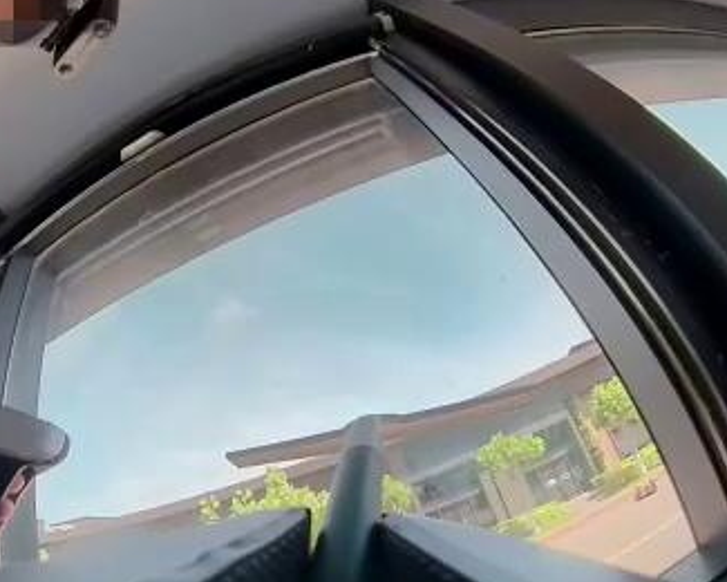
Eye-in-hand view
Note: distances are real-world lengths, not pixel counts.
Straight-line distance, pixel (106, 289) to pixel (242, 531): 22.1 inches.
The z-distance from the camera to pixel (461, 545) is 2.8 inches.
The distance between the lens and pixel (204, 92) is 17.2 inches.
